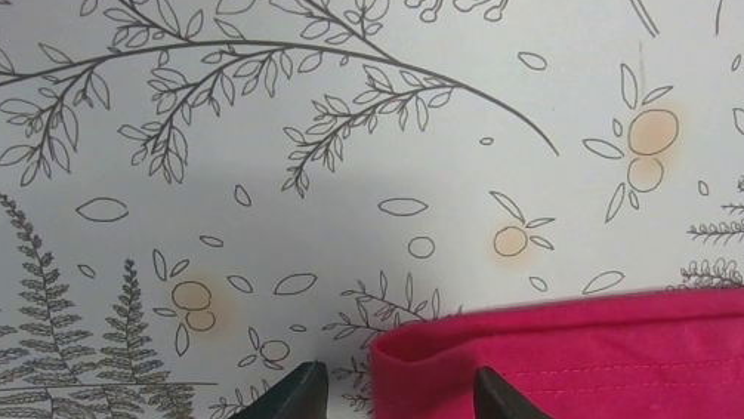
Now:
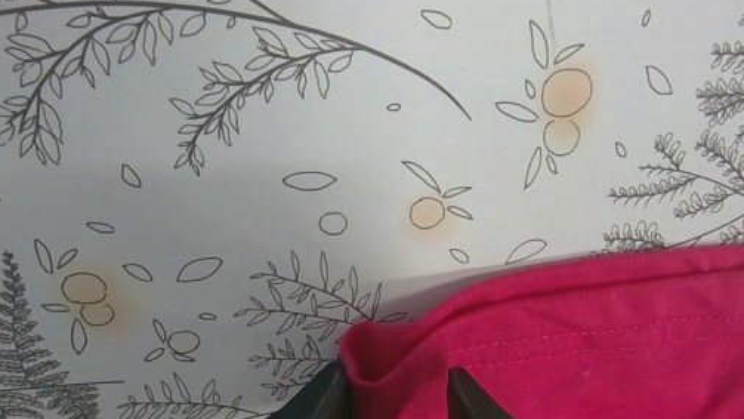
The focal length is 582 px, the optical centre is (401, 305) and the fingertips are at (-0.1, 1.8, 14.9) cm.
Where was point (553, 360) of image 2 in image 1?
[623, 391]
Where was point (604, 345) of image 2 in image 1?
[675, 379]
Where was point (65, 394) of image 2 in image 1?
[165, 392]
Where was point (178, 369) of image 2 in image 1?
[267, 376]
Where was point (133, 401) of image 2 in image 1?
[224, 403]
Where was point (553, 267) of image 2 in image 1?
[628, 298]
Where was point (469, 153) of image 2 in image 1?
[554, 186]
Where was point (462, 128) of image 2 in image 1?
[549, 162]
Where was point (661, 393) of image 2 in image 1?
out of view
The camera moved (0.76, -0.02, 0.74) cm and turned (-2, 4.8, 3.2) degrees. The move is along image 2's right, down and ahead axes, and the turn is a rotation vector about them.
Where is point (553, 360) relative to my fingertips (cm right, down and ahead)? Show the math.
In image 1: (623, 391)
Lens distortion: small
Corrected for the turn = (623, 391) rotated by (2, -4.8, -3.2) degrees = (572, 357)
Disparity in x = 572 − 553 = 19 px
Pixels from centre = 572 − 401 = 171 px
Depth = (focal length × move right − pixels from centre × move ahead) ÷ disparity = (582 × 0.76 − 171 × 0.74) ÷ 19 = (442.32 − 126.54) ÷ 19 = 315.78 ÷ 19 = 16.6 cm
Right of the camera = (x − centre x) × depth ÷ focal length = (553 − 401) × 16.6 ÷ 582 = 4.3 cm
Down from the camera = (y − centre y) × depth ÷ focal length = (360 − 305) × 16.6 ÷ 582 = 1.6 cm
From the fingertips = (right, down, depth) − fingertips = (4.3, 1.6, 16.6) − (-0.1, 1.8, 14.9) = (4.4, -0.2, 1.7) cm
Between the fingers? maybe
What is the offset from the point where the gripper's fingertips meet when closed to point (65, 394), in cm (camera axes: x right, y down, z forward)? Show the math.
In image 1: (165, 392)
Lens distortion: small
Corrected for the turn = (165, 392) rotated by (2, -4.8, -3.2) degrees = (112, 389)
Disparity in x = 112 − 65 = 47 px
Pixels from centre = 112 − 401 = -289 px
Depth = (focal length × move right − pixels from centre × move ahead) ÷ disparity = (582 × 0.76 − (-289) × 0.74) ÷ 47 = (442.32 − (-213.86)) ÷ 47 = 656.18 ÷ 47 = 14.0 cm
Right of the camera = (x − centre x) × depth ÷ focal length = (65 − 401) × 14.0 ÷ 582 = -8.1 cm
Down from the camera = (y − centre y) × depth ÷ focal length = (394 − 305) × 14.0 ÷ 582 = 2.1 cm
From the fingertips = (right, down, depth) − fingertips = (-8.1, 2.1, 14.0) − (-0.1, 1.8, 14.9) = (-8.0, 0.3, -0.9) cm
Between the fingers? no
